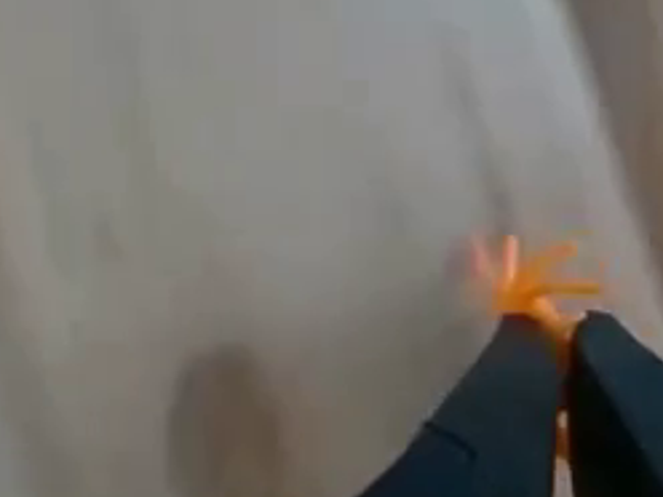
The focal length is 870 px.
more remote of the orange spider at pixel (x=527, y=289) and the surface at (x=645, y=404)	The orange spider at pixel (x=527, y=289).
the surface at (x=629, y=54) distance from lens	0.113 m.
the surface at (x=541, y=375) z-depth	0.085 m.
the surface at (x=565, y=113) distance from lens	0.115 m.
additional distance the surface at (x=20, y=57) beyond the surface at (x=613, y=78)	0.024 m.
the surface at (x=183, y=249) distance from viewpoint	0.131 m.
